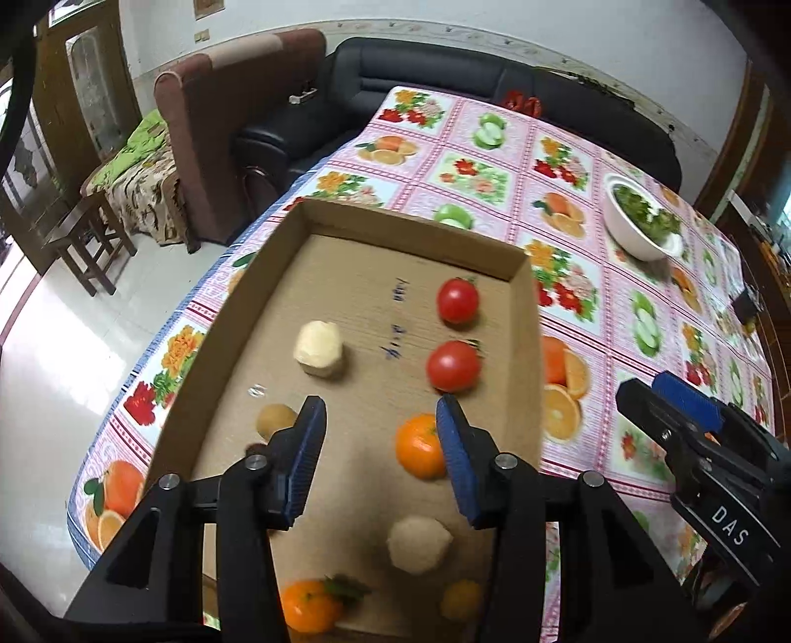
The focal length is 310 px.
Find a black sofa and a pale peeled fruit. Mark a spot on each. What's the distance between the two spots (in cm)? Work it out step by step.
Black sofa: pixel (495, 84), depth ≈ 95.5 cm
Pale peeled fruit: pixel (319, 349), depth ≈ 17.9 cm
Difference in the image plane ≈ 118.8 cm
Depth difference = 95.5 - 17.9 = 77.6 cm
Straight-line distance = √(difference in the image plane² + depth difference²) = √(118.8² + 77.6²) = 141.9 cm
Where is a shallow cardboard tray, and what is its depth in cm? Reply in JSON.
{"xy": [406, 223], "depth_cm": 24.0}
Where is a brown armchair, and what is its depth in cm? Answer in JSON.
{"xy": [223, 124], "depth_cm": 90.9}
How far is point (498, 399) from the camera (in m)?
0.20
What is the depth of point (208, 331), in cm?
17.0
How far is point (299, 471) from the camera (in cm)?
7.7
